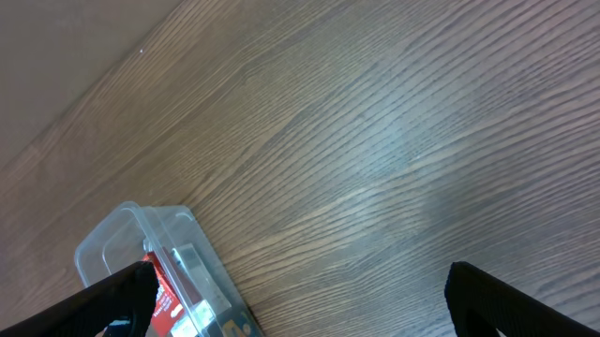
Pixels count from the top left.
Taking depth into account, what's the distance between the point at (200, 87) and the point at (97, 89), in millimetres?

Around 223 mm.

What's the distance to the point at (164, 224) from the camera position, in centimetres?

Around 38.7 cm.

